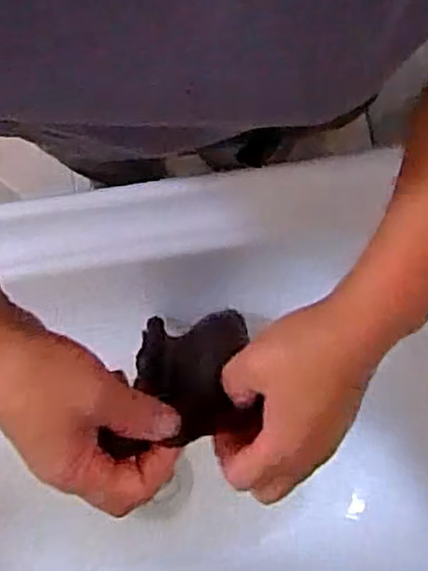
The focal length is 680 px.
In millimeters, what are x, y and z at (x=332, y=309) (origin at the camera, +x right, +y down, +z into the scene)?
(68, 11, 395)

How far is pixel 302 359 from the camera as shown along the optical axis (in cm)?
40.4

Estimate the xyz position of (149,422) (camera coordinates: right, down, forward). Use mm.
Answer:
(-35, 72, 408)

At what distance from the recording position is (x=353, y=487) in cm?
63.5

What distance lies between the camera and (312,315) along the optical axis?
1.314 ft

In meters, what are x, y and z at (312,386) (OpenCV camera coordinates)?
(0.057, 0.054, 0.406)

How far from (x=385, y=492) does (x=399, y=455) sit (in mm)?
32

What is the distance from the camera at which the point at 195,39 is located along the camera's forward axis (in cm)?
24.9

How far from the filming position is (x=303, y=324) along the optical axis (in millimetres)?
402

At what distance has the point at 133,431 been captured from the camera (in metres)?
0.405

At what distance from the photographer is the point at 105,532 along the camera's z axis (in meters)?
0.664

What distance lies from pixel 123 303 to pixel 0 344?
329 millimetres

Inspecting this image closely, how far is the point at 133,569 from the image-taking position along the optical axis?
647 millimetres

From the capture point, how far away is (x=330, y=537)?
2.064ft

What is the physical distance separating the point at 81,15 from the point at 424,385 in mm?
473

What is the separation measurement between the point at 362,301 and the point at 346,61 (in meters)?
0.160

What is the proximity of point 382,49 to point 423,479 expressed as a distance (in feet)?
1.444
